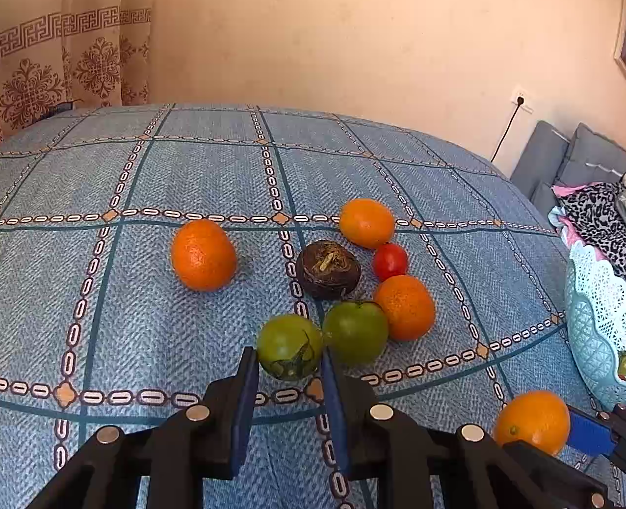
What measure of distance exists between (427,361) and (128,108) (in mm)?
467

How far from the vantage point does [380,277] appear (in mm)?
198

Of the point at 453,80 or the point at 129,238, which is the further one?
the point at 453,80

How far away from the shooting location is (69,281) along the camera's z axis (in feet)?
0.447

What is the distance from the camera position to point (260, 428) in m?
0.119

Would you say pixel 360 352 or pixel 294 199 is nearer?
pixel 360 352

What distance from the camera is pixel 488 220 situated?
0.996 feet

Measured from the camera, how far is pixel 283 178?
0.859 feet

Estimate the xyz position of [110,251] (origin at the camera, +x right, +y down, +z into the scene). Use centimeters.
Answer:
(-12.6, -0.4, 15.9)

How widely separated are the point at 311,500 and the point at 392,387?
7.6cm

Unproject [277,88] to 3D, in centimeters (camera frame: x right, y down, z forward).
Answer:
(-11.1, -58.4, 93.8)

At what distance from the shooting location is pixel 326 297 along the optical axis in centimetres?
17.4

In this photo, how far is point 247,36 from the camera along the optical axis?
785 mm

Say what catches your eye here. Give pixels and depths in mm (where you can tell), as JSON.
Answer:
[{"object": "dark brown fruit", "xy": [328, 270], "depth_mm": 173}, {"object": "patterned curtain", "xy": [23, 87]}, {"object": "small red tomato", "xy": [391, 261], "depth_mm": 193}, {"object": "green tomato", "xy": [289, 346], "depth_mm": 109}, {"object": "blue checked tablecloth", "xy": [47, 298], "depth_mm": 123}]

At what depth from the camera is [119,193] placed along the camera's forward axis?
19.7 cm

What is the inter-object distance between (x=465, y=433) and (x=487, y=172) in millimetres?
480

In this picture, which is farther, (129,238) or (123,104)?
(123,104)

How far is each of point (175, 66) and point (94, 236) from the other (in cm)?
94.3
